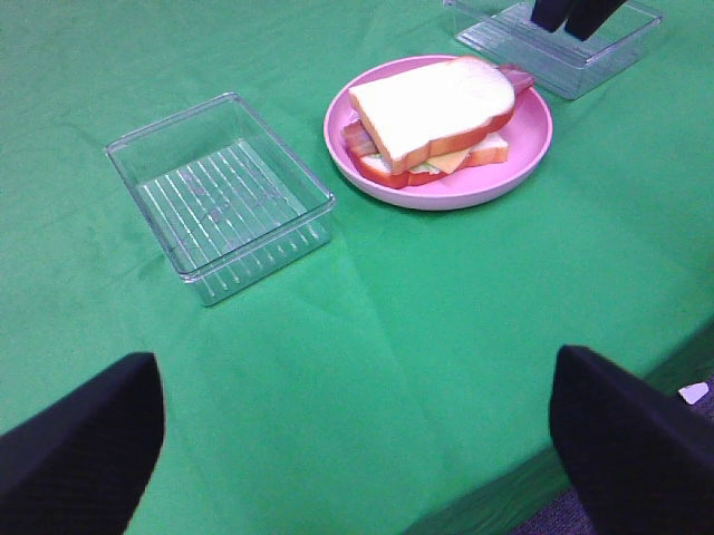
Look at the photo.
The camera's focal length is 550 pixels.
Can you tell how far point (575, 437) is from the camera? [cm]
11.1 cm.
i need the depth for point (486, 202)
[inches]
19.2 in, roughly.
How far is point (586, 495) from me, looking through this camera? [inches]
The camera is 4.2 in from point (586, 495).
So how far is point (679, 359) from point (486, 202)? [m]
That's roughly 0.190 m.
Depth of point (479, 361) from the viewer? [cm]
It's about 39.0 cm away.
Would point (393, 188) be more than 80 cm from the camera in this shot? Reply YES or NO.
NO
